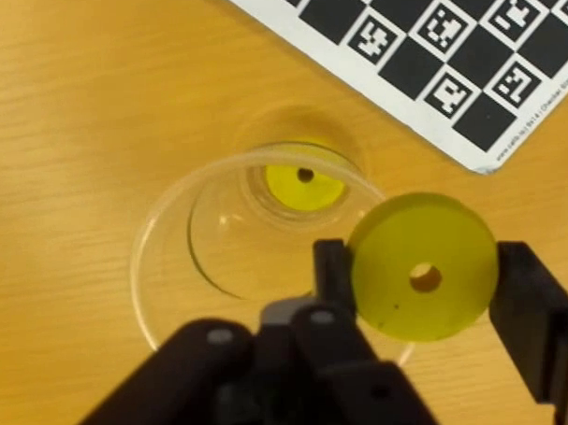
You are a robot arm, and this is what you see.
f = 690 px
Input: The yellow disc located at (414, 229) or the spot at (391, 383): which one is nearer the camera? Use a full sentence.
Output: From the camera's viewpoint, the closer of the yellow disc located at (414, 229) and the spot at (391, 383) is the spot at (391, 383).
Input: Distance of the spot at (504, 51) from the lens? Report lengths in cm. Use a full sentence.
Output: The spot at (504, 51) lies at roughly 27.6 cm from the camera.
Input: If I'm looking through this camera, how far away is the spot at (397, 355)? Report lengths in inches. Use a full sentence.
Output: The spot at (397, 355) sits 13.9 in from the camera.
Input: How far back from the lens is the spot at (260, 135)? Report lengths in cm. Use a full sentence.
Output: In camera coordinates, the spot at (260, 135) has a depth of 31.1 cm.
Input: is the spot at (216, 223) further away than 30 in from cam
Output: No
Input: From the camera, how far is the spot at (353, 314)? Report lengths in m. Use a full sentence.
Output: From the lens, the spot at (353, 314) is about 0.131 m away.
